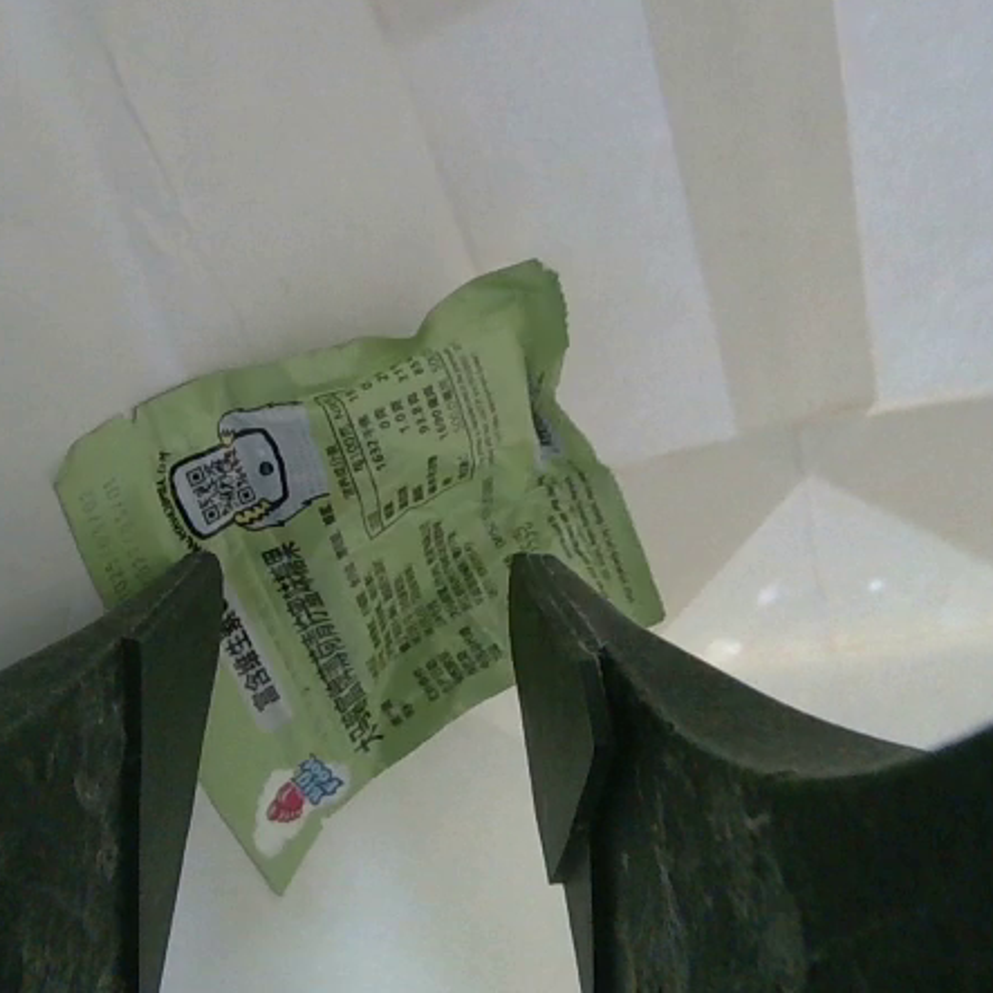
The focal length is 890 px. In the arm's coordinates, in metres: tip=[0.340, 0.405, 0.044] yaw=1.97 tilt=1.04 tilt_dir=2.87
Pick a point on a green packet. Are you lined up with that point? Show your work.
Green packet: at (377, 512)
Going straight down, the gripper lands at: (279, 547)
Error right in the image ~ 0.022 m
Error up in the image ~ 0.004 m
Image right, in the arm's axes = (cos(yaw), sin(yaw)) = (cos(1.97), sin(1.97)) = (-0.389, 0.921)
Image up, in the arm's axes = (-sin(yaw), cos(yaw)) = (-0.921, -0.389)
Move = error right * image right + error up * image up = 0.022 * (-0.389, 0.921) + 0.004 * (-0.921, -0.389) = (-0.012, 0.019) m
Goal = tip + move = (0.340, 0.405) + (-0.012, 0.019) = (0.328, 0.424) m
Length of the move = sqrt((-0.012)**2 + 0.019**2) = 0.022 m
Lined up (within 0.02 m)? 0.022 >= 0.02, so no
